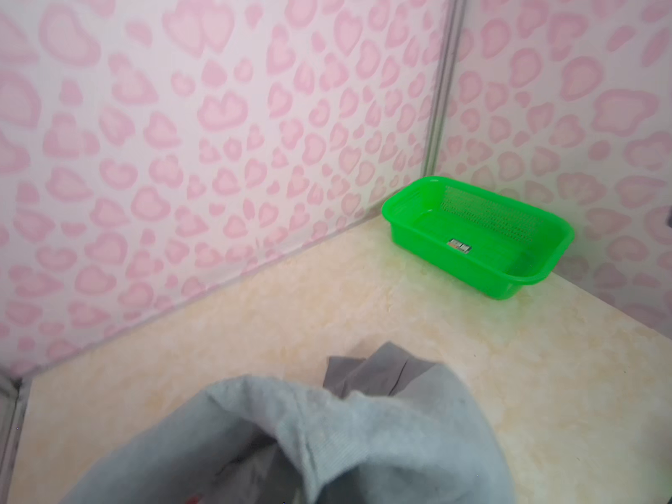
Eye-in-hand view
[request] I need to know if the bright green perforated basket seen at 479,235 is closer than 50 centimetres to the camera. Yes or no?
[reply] No.
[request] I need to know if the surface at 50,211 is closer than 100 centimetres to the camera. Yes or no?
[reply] Yes.
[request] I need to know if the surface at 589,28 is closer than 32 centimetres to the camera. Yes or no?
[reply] No.
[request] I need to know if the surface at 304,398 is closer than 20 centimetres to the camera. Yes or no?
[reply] Yes.
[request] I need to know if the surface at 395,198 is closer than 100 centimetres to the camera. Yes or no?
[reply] Yes.
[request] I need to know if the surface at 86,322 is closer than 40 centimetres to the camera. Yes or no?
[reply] No.
